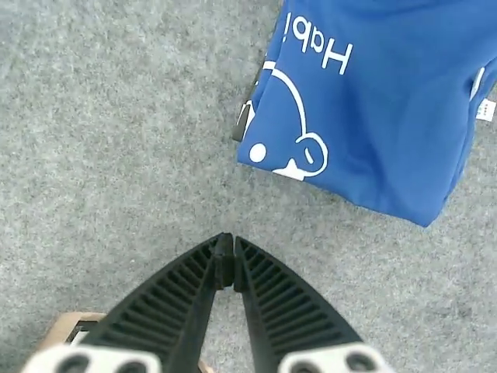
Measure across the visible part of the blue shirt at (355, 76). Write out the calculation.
Actual size ≈ 13.9 cm
Endpoints: (268, 45), (475, 120)
Size in the image = √((475 − 268)² + (120 − 45)²) = 220 px
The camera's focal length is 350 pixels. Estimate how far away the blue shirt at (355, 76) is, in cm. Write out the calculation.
Distance = focal length × actual size / size in the image = 350 × 13.9 / 220 = 22.1 cm
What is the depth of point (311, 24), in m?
0.218
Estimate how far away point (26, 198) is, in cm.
24.2
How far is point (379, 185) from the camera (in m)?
0.237
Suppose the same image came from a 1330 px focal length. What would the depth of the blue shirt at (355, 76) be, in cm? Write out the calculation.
Distance = focal length × actual size / size in the image = 1330 × 13.9 / 220 = 84.0 cm
